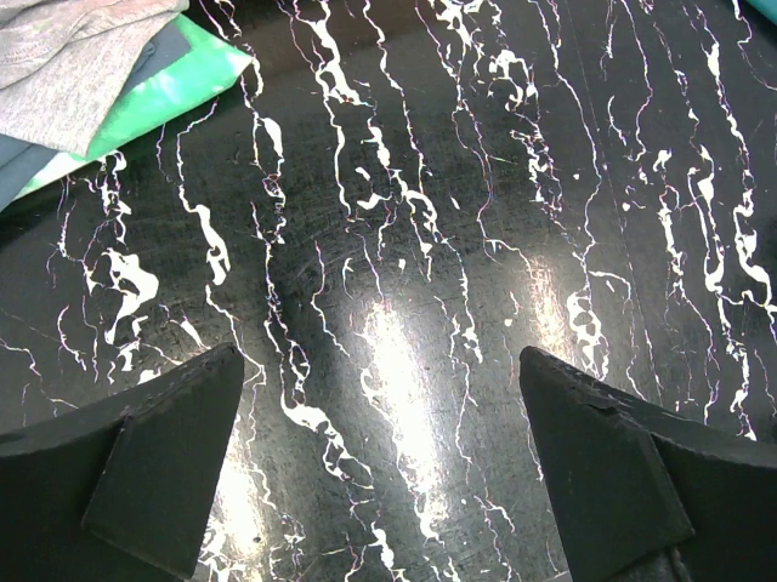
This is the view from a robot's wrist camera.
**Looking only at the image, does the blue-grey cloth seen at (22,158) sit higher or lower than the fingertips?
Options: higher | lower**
higher

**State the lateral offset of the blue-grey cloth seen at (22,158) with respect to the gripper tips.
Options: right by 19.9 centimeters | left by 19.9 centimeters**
left by 19.9 centimeters

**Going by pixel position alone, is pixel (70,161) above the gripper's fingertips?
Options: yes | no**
yes

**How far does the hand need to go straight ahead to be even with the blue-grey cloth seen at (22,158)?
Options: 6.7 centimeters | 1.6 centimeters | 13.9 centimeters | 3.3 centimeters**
13.9 centimeters

